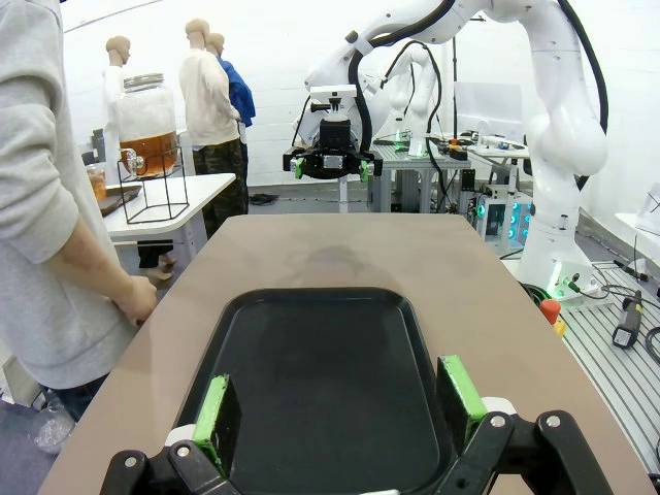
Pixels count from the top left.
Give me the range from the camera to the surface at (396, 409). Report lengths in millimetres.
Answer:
The surface at (396, 409) lies at roughly 363 mm from the camera.
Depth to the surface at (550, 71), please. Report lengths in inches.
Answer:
From the viewpoint of this photo, the surface at (550, 71) is 21.8 in away.
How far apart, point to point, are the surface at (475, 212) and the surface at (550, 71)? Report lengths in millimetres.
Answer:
Taking depth into account, the surface at (475, 212) and the surface at (550, 71) are 2103 mm apart.
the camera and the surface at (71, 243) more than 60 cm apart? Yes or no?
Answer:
no
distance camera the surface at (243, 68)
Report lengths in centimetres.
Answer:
In camera coordinates, the surface at (243, 68) has a depth of 313.5 cm.
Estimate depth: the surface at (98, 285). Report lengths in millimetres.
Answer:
In camera coordinates, the surface at (98, 285) has a depth of 433 mm.
